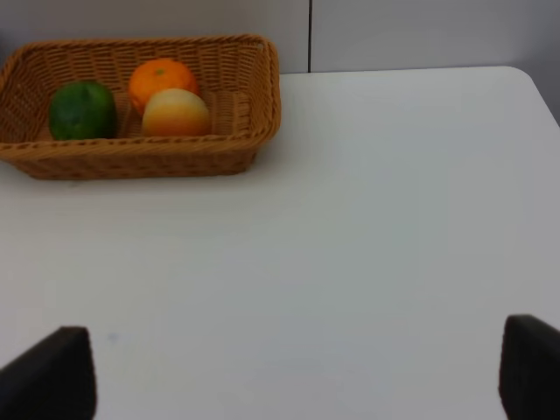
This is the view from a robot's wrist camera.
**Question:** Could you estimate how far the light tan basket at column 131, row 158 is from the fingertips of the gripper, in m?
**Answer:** 0.423 m

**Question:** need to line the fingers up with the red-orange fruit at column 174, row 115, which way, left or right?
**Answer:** left

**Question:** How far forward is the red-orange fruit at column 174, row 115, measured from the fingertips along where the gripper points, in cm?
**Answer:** 40.2 cm

